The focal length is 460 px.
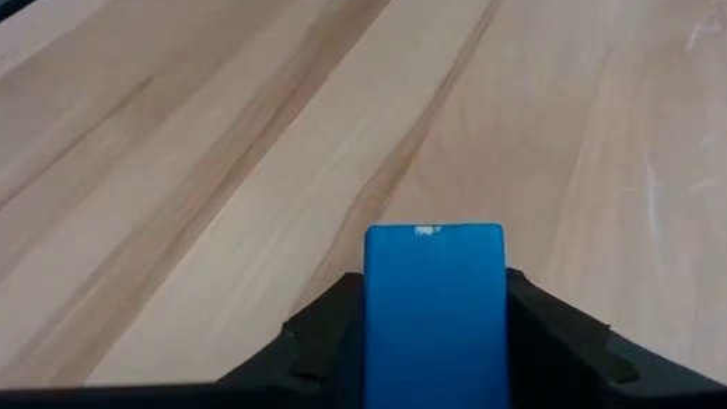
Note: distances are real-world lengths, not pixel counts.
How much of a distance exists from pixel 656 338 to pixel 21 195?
0.18m

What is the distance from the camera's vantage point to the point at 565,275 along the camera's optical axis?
0.11 m

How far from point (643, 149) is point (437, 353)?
0.295 feet

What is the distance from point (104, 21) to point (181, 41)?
0.05m

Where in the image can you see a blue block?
[434,313]

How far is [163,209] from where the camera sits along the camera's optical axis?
13.7 cm

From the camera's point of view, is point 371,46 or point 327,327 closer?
point 327,327

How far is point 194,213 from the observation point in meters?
0.13

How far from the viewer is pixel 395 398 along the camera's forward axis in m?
0.09

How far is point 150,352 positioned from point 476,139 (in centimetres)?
10.5

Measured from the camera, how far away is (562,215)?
0.12 meters

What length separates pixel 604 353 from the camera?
0.07 meters

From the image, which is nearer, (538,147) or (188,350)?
(188,350)

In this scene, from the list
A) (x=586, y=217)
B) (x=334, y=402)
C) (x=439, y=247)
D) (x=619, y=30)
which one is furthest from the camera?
(x=619, y=30)

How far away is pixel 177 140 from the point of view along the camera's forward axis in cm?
15.5

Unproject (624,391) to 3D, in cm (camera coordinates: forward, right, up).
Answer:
(5.5, 3.3, -2.4)

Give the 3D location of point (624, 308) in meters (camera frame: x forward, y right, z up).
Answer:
(0.099, 0.060, -0.024)

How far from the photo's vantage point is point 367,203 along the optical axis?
128mm
